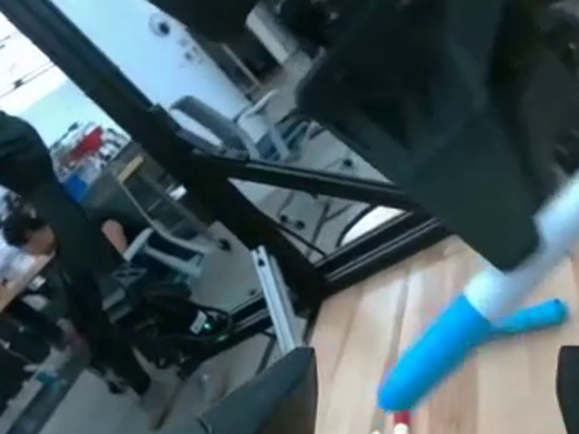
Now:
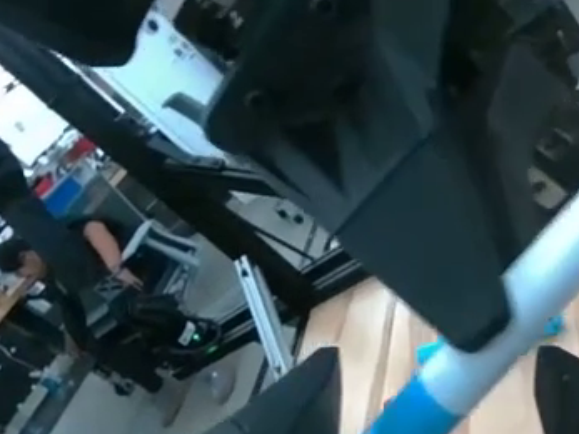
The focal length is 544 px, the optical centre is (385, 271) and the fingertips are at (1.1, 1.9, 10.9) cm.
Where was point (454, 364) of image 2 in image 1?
[492, 279]
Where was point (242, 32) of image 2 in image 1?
[335, 25]
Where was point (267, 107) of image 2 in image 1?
[349, 87]
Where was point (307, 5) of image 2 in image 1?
[395, 8]
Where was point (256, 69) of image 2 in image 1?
[346, 54]
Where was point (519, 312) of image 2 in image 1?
[546, 241]
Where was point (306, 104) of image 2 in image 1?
[380, 86]
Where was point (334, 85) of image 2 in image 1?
[404, 73]
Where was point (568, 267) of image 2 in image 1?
out of view
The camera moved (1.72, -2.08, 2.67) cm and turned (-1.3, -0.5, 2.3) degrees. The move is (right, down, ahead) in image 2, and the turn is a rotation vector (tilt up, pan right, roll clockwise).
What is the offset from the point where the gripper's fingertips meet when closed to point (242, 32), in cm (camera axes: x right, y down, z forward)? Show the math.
Match in image 1: (335, 25)
Lens distortion: small
Corrected for the turn = (335, 25) rotated by (1.3, 0.5, -2.3) degrees = (329, 12)
Disparity in x = 329 − 242 = 87 px
Pixels from centre = 329 − 385 = -56 px
Depth = (focal length × move right − pixels from centre × move ahead) / disparity = (544 × 1.72 − (-56) × 2.67) / 87 = (935.68 − (-149.52)) / 87 = 1085.2 / 87 = 12.5 cm
Right of the camera = (x − centre x) × depth / focal length = (242 − 385) × 12.5 / 544 = -3.3 cm
Down from the camera = (y − centre y) × depth / focal length = (32 − 271) × 12.5 / 544 = -5.5 cm
From the fingertips = (right, down, depth) − fingertips = (-3.3, -5.5, 12.5) − (1.1, 1.9, 10.9) = (-4.4, -7.4, 1.6) cm
Would the fingertips close on that exact spot? no
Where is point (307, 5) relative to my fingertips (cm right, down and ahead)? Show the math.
Match in image 1: (395, 8)
Lens distortion: small
Corrected for the turn = (395, 8) rotated by (1.3, 0.5, -2.3) degrees = (389, -8)
Disparity in x = 389 − 307 = 82 px
Pixels from centre = 389 − 385 = 4 px
Depth = (focal length × move right − pixels from centre × move ahead) / disparity = (544 × 1.72 − 4 × 2.67) / 82 = (935.68 − 10.68) / 82 = 925 / 82 = 11.3 cm
Right of the camera = (x − centre x) × depth / focal length = (307 − 385) × 11.3 / 544 = -1.6 cm
Down from the camera = (y − centre y) × depth / focal length = (5 − 271) × 11.3 / 544 = -5.5 cm
From the fingertips = (right, down, depth) − fingertips = (-1.6, -5.5, 11.3) − (1.1, 1.9, 10.9) = (-2.7, -7.4, 0.4) cm
Would the fingertips close on that exact spot? no
